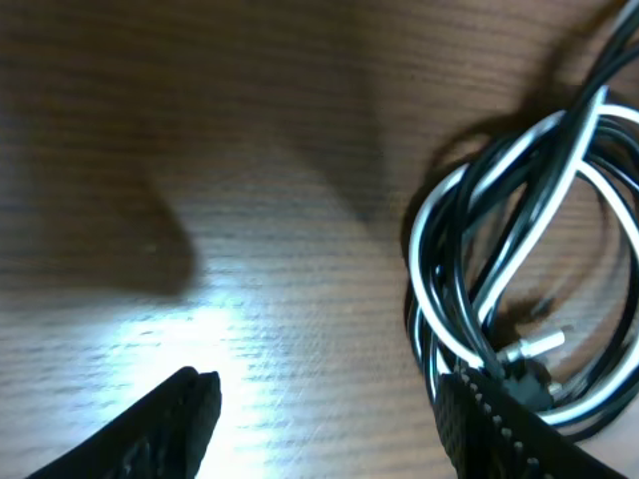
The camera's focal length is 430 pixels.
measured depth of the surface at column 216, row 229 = 11.0 centimetres
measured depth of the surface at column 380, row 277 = 13.1 centimetres
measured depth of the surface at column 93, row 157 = 9.5 centimetres
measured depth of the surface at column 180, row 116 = 9.8 centimetres
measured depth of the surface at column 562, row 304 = 16.5 centimetres
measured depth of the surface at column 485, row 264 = 14.2 centimetres
